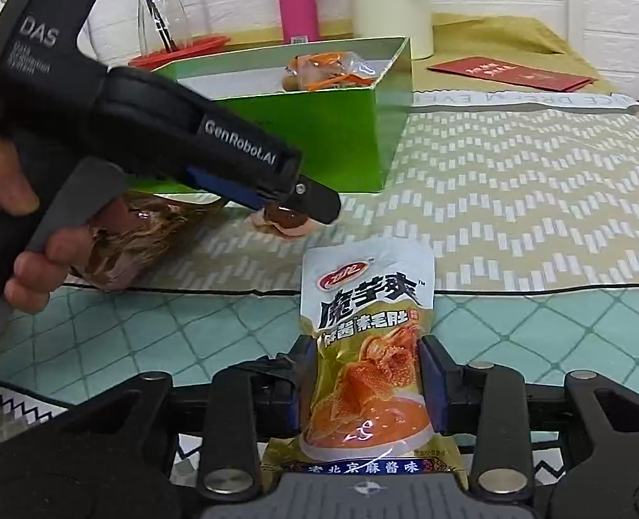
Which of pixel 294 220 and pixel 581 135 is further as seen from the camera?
pixel 581 135

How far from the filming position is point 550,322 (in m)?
0.180

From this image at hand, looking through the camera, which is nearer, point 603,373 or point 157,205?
point 603,373

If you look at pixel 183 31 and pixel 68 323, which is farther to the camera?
pixel 183 31

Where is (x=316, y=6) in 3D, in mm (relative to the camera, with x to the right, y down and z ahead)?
(-14, -424, 710)

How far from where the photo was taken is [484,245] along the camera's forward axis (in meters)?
0.235

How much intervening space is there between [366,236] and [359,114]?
0.075 meters

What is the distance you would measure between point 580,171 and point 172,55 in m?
0.630

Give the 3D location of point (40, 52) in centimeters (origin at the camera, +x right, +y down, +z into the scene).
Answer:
(-9.2, -6.4, 12.1)

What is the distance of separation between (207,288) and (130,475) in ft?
0.607

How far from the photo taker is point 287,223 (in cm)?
27.4

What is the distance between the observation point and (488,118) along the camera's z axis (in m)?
0.396

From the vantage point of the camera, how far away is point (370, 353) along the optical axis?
5.15 inches

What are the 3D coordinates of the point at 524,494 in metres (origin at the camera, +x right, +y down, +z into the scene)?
(0.026, 0.032, 0.053)

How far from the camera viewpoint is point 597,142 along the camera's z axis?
0.325m

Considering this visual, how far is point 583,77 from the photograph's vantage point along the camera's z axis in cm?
48.9

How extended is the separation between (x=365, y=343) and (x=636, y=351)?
4.55 inches

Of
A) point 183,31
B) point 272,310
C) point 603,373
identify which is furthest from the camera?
point 183,31

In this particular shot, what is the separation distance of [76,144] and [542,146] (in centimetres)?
32.1

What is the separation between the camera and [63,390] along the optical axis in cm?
18.7

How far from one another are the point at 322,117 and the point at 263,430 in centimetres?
22.2

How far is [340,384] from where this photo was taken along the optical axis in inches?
4.93

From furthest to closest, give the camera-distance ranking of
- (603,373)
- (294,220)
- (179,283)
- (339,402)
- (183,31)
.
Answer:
(183,31) > (294,220) > (179,283) > (603,373) > (339,402)
